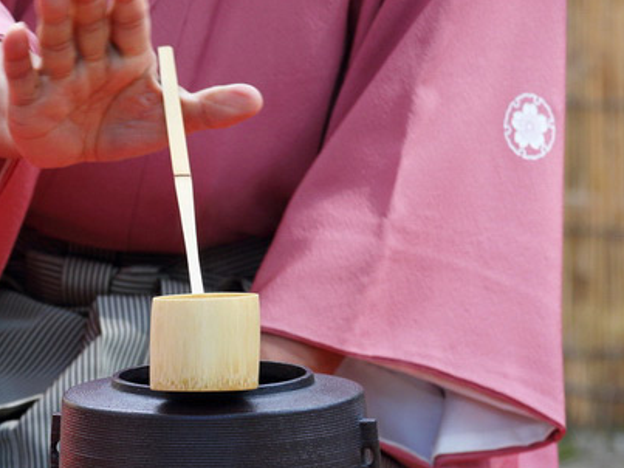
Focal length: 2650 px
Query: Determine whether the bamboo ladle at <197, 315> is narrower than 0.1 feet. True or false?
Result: false
